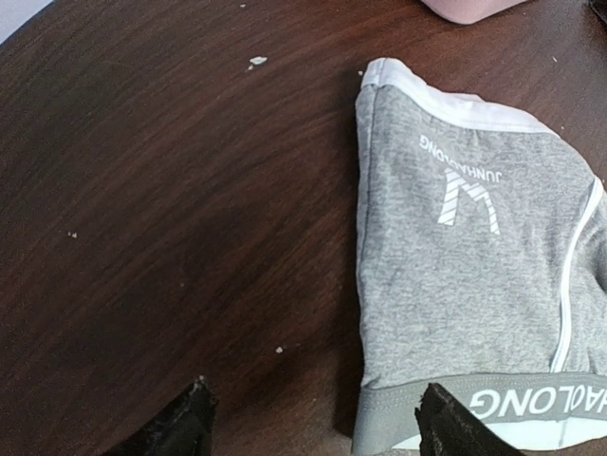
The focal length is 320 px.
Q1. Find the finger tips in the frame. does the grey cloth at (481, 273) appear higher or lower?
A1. higher

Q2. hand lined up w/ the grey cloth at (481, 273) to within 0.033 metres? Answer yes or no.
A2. no

